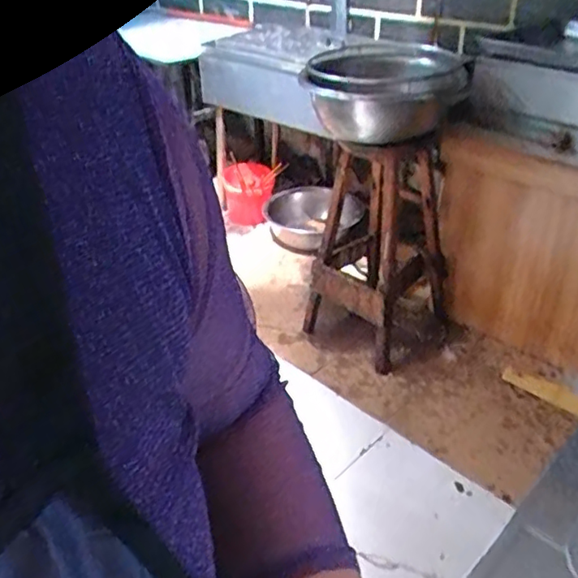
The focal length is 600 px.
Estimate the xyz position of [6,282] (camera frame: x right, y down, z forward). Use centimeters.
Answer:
(-8.4, -0.2, 17.9)

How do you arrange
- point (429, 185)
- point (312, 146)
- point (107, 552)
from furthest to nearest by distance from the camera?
point (312, 146) → point (429, 185) → point (107, 552)

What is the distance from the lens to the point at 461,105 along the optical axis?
192.2cm

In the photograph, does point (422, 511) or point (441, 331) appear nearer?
point (422, 511)

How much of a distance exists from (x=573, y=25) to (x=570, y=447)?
4.563 ft

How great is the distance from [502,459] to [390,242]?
63.4 cm

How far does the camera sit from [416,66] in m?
1.607

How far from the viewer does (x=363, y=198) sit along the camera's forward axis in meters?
2.661

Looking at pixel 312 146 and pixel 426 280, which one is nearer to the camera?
pixel 426 280

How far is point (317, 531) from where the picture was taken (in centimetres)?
35.5

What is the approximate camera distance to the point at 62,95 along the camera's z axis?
200 millimetres

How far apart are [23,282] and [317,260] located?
1.655 metres

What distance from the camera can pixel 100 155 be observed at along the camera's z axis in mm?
210

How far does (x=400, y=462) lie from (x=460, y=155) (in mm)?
939

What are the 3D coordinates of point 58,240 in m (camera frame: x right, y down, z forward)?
(-0.074, -0.016, 0.194)

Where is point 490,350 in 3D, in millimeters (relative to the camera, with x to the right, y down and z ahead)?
(603, 183, 1801)

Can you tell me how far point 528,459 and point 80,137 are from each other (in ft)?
4.976

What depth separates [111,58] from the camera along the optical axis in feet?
0.718

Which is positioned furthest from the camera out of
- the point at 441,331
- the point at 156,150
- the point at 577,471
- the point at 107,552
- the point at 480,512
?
the point at 441,331

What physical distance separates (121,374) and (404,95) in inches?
57.07

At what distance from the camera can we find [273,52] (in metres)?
2.140

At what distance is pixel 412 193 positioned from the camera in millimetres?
1806

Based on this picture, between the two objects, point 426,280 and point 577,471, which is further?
point 426,280
